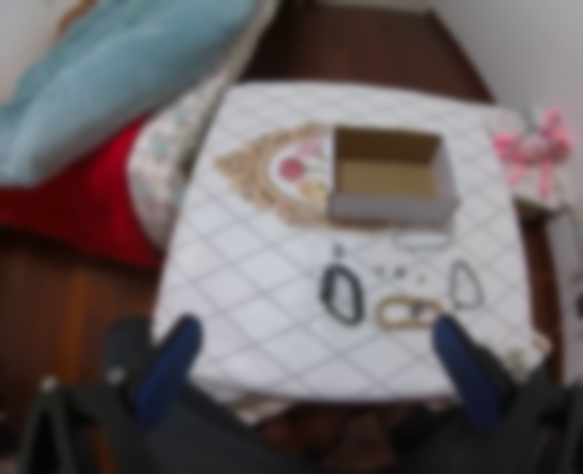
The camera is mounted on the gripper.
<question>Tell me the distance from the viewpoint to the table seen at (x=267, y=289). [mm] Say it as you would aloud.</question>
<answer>Three hundred sixty-one millimetres</answer>
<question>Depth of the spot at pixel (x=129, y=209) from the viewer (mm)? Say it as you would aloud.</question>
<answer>Four hundred seventy-five millimetres</answer>
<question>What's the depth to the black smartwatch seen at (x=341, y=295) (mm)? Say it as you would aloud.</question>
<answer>Three hundred fifty-one millimetres</answer>
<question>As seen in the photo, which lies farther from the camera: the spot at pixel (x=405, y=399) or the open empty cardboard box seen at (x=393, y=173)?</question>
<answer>The open empty cardboard box seen at (x=393, y=173)</answer>
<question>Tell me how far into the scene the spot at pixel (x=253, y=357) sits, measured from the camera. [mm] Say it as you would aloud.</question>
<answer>Three hundred twenty-six millimetres</answer>
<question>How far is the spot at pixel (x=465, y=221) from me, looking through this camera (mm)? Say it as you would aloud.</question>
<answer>Three hundred seventy-two millimetres</answer>
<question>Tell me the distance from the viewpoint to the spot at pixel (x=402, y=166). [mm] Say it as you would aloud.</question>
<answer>Four hundred eighteen millimetres</answer>
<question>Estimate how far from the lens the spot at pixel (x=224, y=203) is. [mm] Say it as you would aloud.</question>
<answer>Four hundred twenty-one millimetres</answer>
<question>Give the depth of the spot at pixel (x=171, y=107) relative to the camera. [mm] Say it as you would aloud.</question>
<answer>Four hundred ninety-three millimetres</answer>
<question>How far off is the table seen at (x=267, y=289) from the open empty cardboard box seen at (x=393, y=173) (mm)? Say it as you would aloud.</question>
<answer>Two hundred sixty-two millimetres</answer>
